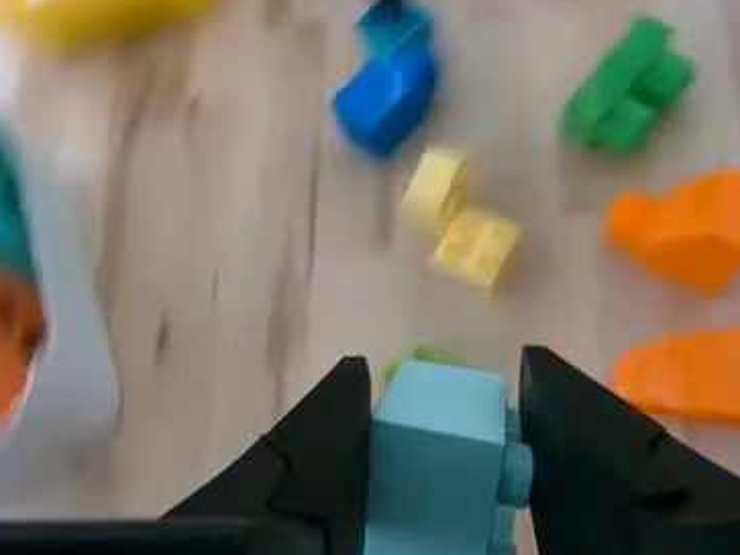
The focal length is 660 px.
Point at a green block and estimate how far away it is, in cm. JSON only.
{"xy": [628, 86], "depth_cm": 31.4}
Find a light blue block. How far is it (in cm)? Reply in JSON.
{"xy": [435, 453], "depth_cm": 9.0}
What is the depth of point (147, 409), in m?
0.35
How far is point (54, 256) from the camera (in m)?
0.34
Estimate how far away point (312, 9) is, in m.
0.41
